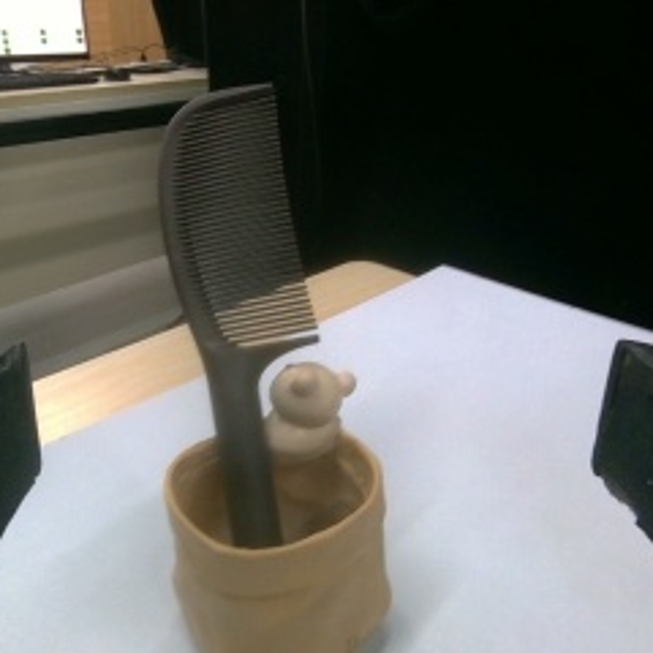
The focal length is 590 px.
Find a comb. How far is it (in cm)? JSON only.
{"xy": [227, 219], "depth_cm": 22.4}
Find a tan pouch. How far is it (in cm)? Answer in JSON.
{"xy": [289, 597], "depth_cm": 18.7}
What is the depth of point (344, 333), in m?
0.453
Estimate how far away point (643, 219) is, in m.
0.741
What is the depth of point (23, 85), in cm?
140.3
